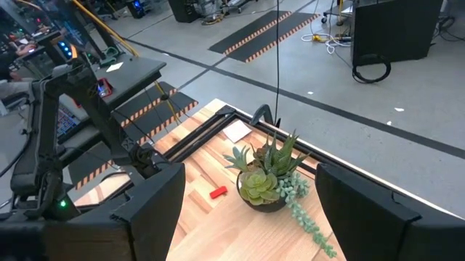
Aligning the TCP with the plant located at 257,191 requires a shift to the right.
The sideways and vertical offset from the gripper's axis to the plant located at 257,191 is 34mm to the right and 173mm down.
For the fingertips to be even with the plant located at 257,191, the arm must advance 234mm.
